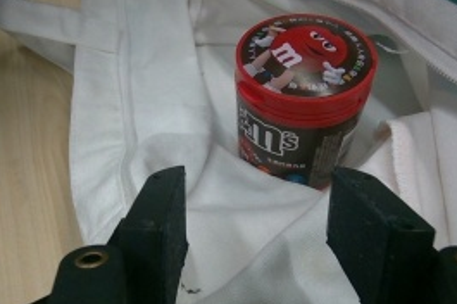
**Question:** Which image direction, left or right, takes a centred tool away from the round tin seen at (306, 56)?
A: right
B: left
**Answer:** B

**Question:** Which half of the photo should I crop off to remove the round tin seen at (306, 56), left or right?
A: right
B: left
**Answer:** A

